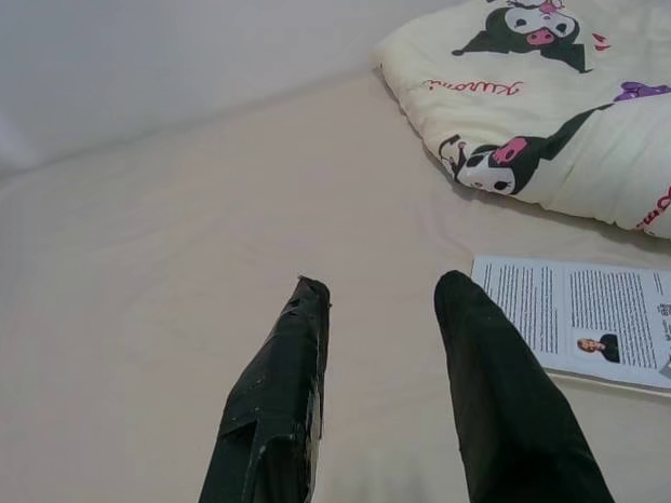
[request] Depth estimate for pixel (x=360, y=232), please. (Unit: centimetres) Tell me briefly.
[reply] It's about 57.0 centimeters away.
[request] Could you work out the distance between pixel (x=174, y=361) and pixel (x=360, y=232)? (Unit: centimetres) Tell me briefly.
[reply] About 27.1 centimeters, straight-line.
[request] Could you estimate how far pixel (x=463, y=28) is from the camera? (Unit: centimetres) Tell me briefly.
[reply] Estimated at 73.8 centimeters.
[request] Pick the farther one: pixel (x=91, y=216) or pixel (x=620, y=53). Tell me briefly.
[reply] That would be pixel (x=91, y=216).
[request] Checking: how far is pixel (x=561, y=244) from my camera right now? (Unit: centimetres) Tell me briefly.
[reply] Close to 48.0 centimeters.
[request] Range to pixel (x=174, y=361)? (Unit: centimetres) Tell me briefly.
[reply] 49.3 centimeters from the camera.
